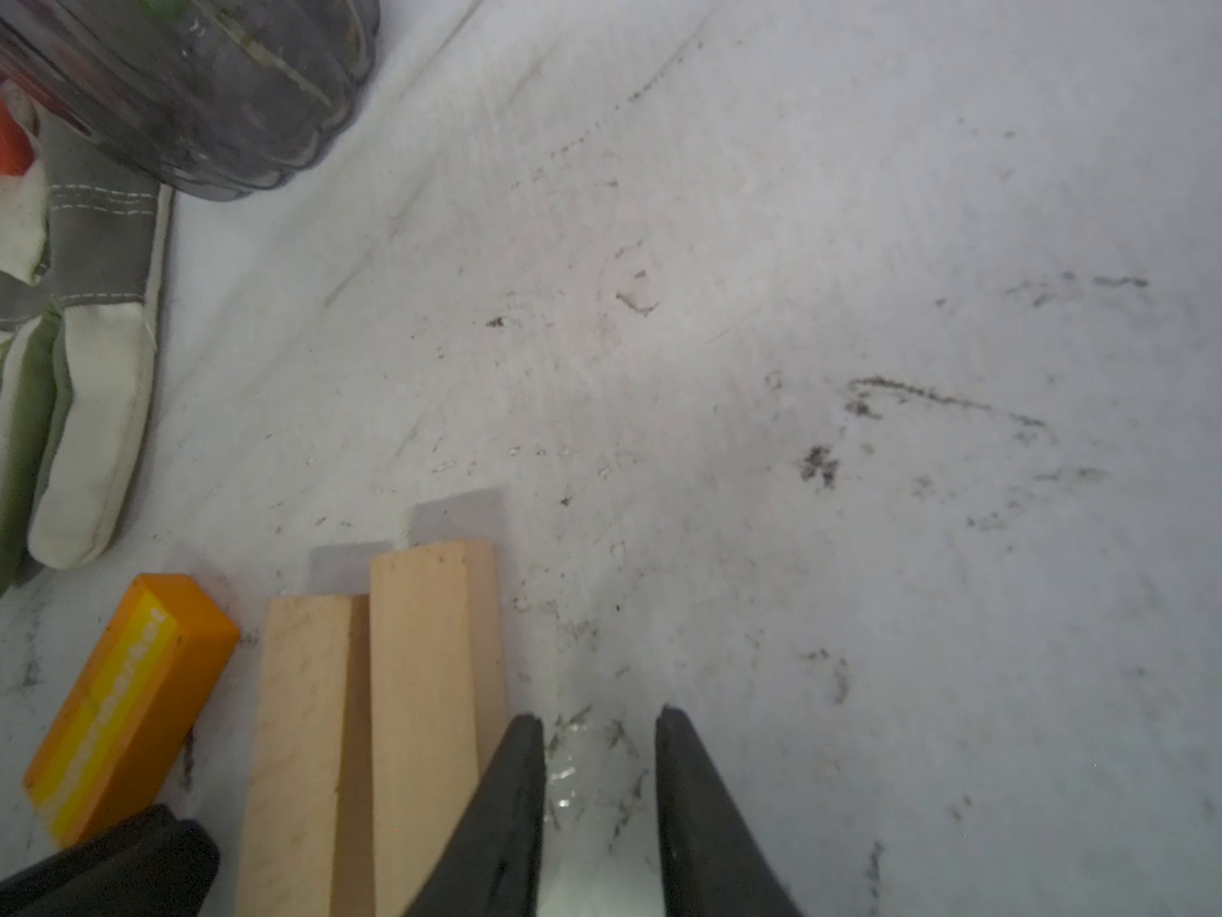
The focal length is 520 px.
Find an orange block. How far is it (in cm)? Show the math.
Pixel: (130, 708)
Edge pixels: (75, 683), (181, 742)
Apparent size = √((181 - 75)² + (742 - 683)²) = 121 px
Actual size ≈ 3.0 cm
Depth = focal length × actual size / apparent size = 520 × 3.0 / 121 = 12.9 cm
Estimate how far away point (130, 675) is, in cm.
13.0
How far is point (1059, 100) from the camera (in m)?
0.107
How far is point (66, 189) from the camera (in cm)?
17.3
